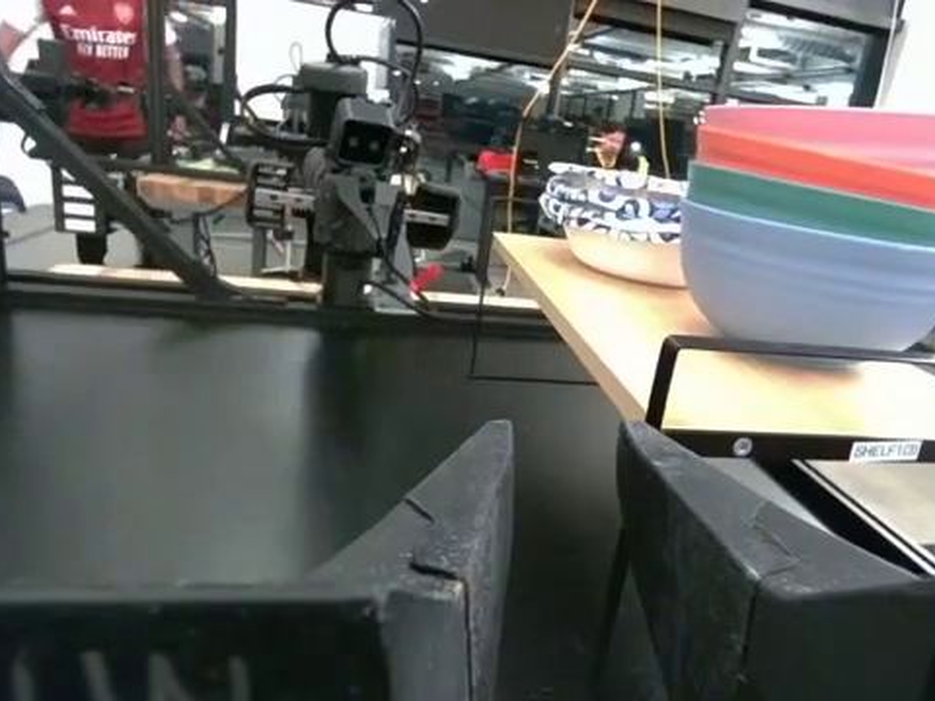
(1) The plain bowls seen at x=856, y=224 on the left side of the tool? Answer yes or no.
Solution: No
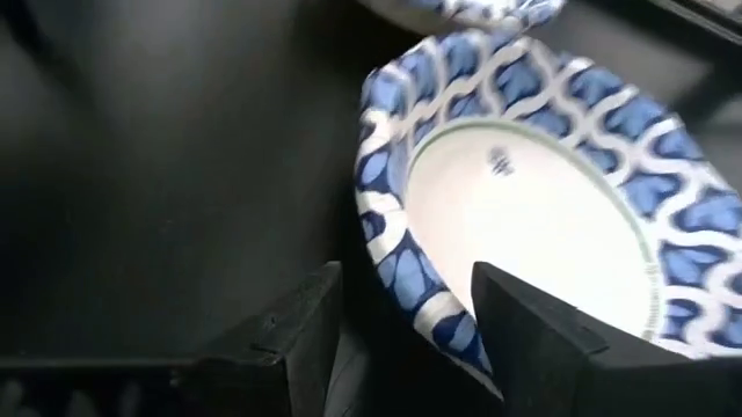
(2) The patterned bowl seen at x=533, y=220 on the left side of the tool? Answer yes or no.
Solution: No
